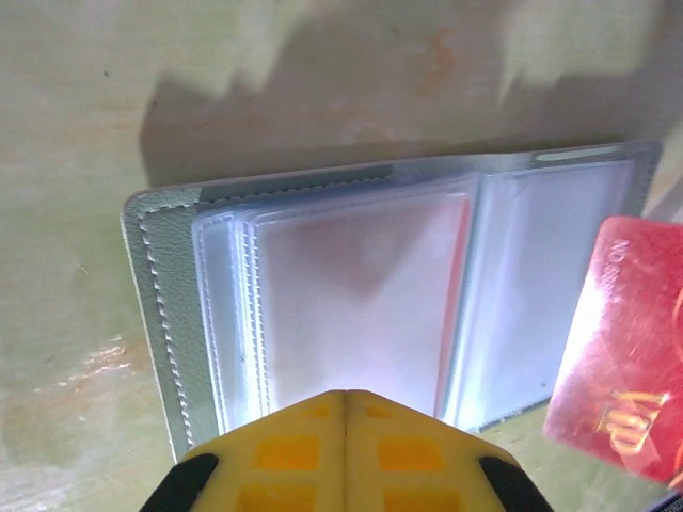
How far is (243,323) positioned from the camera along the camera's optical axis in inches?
3.45

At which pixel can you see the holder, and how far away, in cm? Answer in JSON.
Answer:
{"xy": [155, 321], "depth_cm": 8.3}

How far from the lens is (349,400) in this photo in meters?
0.08

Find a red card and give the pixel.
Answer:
(624,357)

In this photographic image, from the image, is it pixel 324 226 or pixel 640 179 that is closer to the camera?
pixel 324 226

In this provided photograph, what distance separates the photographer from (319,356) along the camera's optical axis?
0.10 meters

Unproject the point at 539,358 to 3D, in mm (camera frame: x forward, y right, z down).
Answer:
(152, 72, 38)

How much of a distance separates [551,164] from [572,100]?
2.1cm

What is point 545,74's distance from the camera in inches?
4.39

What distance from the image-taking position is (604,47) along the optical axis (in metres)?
0.12

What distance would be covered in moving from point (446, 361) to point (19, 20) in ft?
0.39

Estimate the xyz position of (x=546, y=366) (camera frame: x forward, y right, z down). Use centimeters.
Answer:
(15.7, 7.7, 4.2)

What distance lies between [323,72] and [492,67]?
4.6 centimetres

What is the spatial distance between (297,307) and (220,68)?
0.161 feet

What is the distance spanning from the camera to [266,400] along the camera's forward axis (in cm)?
9.8

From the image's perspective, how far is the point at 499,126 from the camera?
0.366 ft

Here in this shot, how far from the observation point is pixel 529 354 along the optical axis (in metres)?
0.15

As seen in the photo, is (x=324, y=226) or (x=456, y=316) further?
(x=456, y=316)
